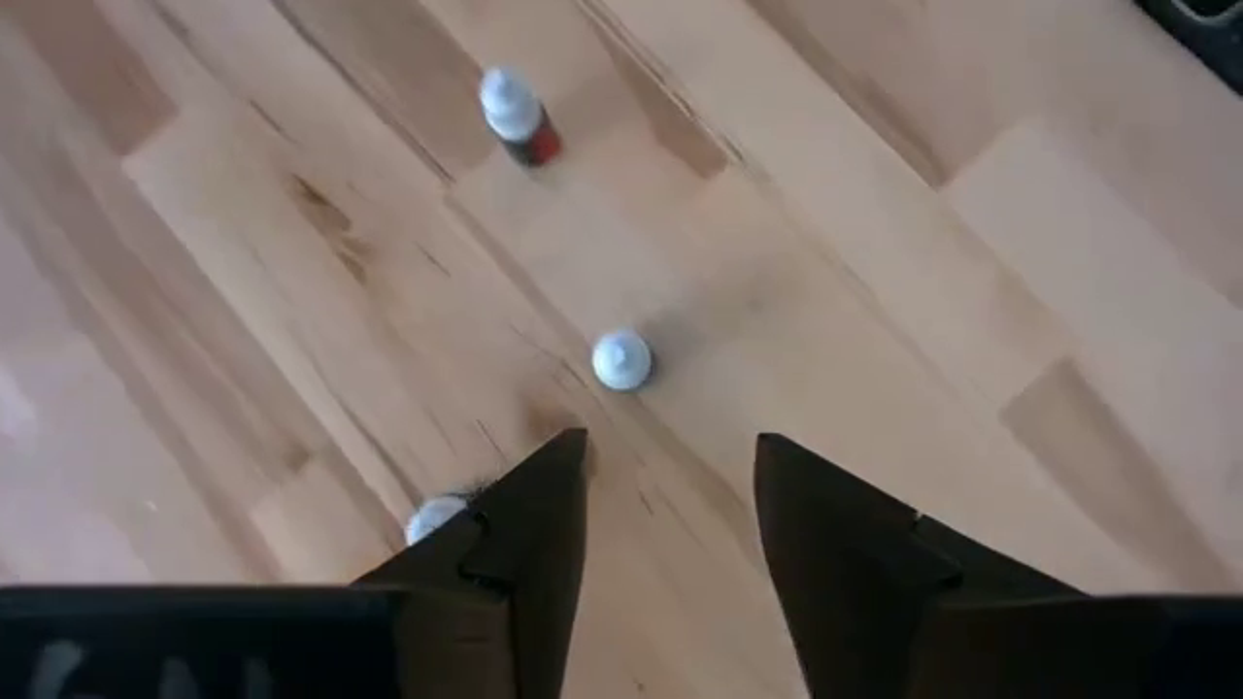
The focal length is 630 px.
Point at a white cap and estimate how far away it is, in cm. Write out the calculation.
Position in the image: (507, 98)
Edge pixels: (482, 80), (532, 130)
Apparent size = sqrt((532 - 482)^2 + (130 - 80)^2) = 71 px
Actual size: about 2.1 cm
Distance from the camera = focal length * actual size / apparent size = 630 * 2.1 / 71 = 18.6 cm
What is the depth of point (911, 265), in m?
0.218
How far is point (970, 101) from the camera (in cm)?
22.0
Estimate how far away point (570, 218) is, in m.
0.231
